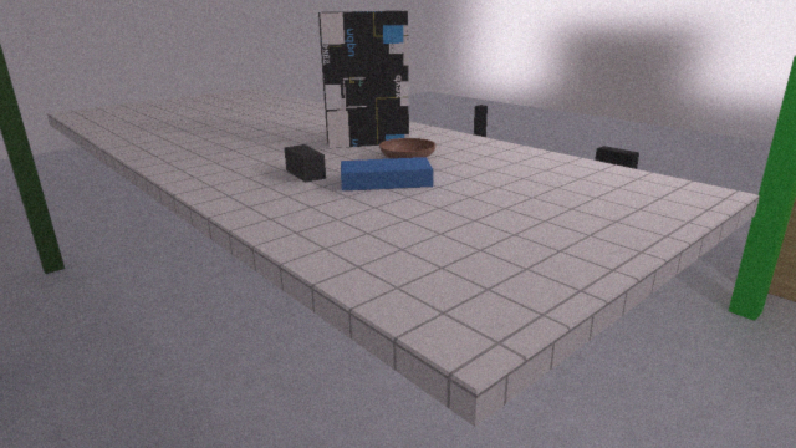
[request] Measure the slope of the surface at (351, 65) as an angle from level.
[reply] 90 deg
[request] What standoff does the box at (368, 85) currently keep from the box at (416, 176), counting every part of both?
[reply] 16.9 cm
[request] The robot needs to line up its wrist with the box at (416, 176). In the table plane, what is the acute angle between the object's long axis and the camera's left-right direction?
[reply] 6 deg
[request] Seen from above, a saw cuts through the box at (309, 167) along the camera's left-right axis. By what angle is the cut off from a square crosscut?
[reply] 32 deg
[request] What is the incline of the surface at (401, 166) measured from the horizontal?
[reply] 2 deg
